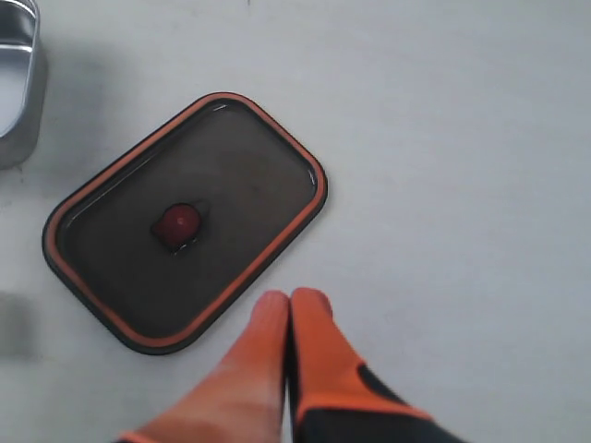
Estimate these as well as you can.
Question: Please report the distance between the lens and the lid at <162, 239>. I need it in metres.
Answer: Somewhere near 0.363 metres.

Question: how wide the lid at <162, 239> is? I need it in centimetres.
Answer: That'd be about 14.8 centimetres.

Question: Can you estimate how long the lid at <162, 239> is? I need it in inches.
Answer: Roughly 8.4 inches.

